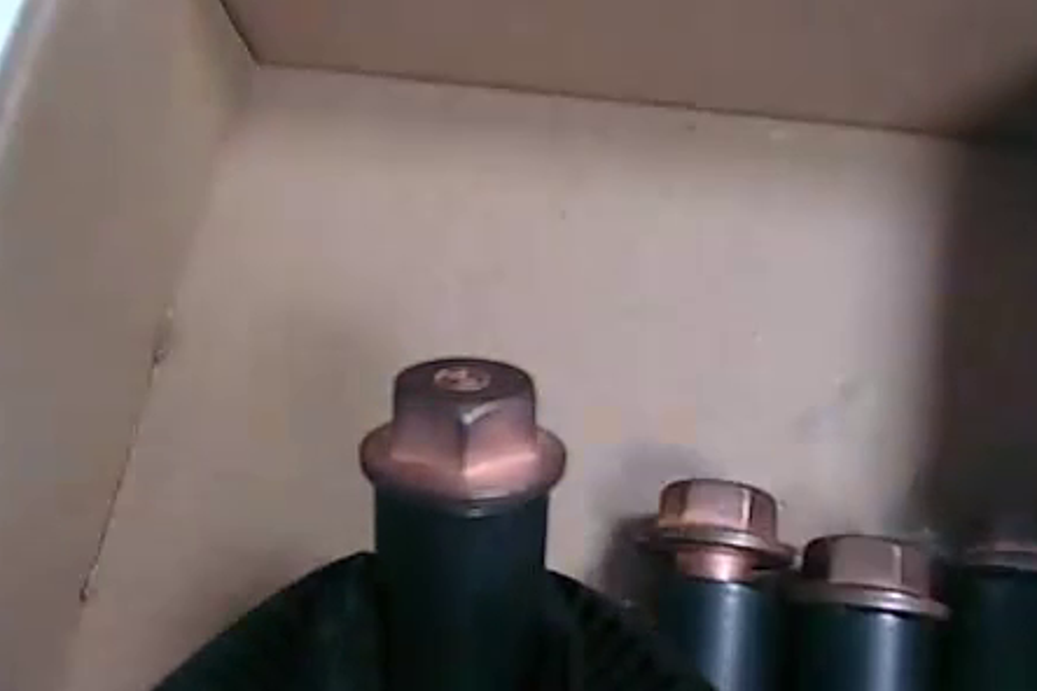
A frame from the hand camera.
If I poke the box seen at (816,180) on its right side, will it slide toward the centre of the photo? yes
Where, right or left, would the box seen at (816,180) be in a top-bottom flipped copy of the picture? right
